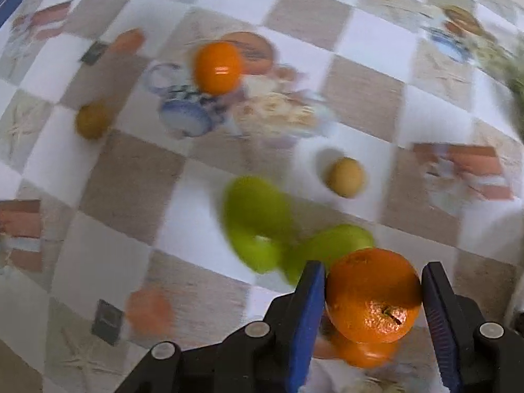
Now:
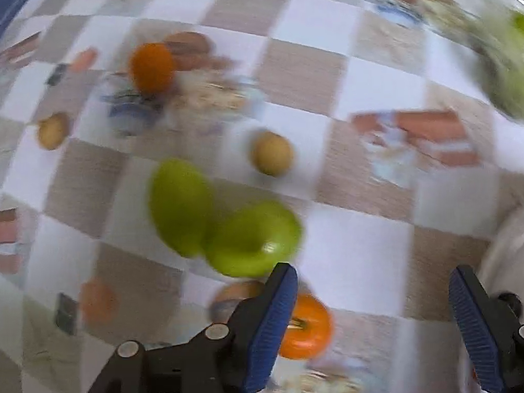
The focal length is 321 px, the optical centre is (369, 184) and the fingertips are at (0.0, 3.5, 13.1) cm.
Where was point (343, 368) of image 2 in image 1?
[394, 374]
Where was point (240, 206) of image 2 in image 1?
[312, 224]
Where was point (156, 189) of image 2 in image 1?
[231, 202]
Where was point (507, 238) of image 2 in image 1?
out of view
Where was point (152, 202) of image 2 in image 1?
[224, 214]
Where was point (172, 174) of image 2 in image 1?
[252, 189]
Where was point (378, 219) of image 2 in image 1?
[431, 243]
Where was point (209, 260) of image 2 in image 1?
[285, 277]
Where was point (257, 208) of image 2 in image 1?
[338, 229]
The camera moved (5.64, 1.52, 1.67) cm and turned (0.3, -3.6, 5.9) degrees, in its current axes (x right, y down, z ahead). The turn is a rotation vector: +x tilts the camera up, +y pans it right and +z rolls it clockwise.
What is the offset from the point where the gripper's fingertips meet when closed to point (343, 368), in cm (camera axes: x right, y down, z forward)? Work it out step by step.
Same point in image 1: (394, 374)
Lens distortion: too large to triangulate
Depth ~ 16.5 cm
Right of the camera ~ -1.6 cm
Down from the camera ~ 10.8 cm
Offset = (right, down, depth) - fingertips = (-1.6, 10.8, 16.5) - (0.0, 3.5, 13.1) = (-1.6, 7.3, 3.4) cm
Would closing now pinch that exact spot? no
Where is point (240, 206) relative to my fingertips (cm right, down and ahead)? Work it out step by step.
Same point in image 1: (312, 224)
Lens distortion: small
With the camera's turn undone = (312, 224) rotated by (-0.3, 3.6, -5.9) degrees = (337, 230)
Shift in x = 337 - 240 = 97 px
Pixels from centre = 337 - 369 = -32 px
Depth = (focal length * move right - pixels from centre * move ahead) / shift = (321 * 5.64 - (-32) * 1.67) / 97 = (1810.44 - (-53.44)) / 97 = 1863.88 / 97 = 19.2 cm
Right of the camera ~ -8.2 cm
Down from the camera ~ 1.4 cm
Offset = (right, down, depth) - fingertips = (-8.2, 1.4, 19.2) - (0.0, 3.5, 13.1) = (-8.2, -2.1, 6.1) cm
Would closing now pinch that exact spot? no
